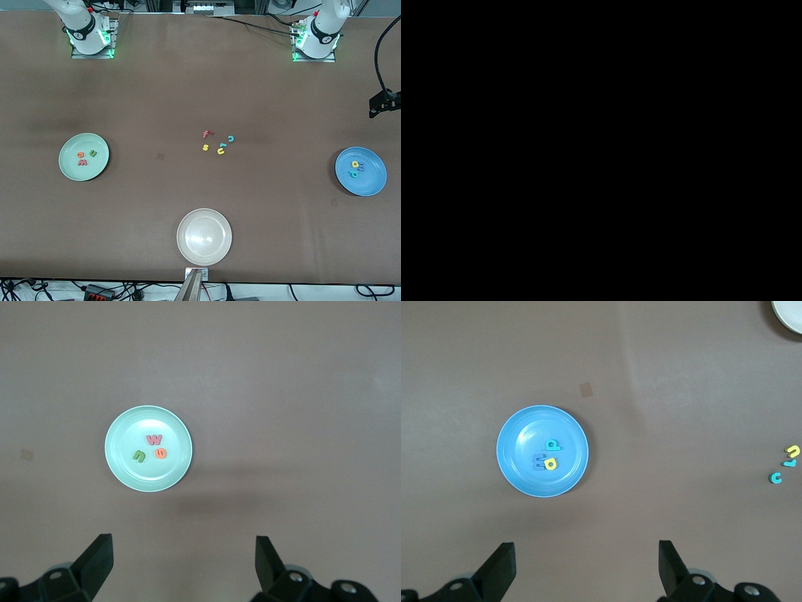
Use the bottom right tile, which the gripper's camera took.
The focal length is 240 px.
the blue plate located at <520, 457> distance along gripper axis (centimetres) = 37.7
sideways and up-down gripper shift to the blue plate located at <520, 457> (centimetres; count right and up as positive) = (-17.5, 2.2)
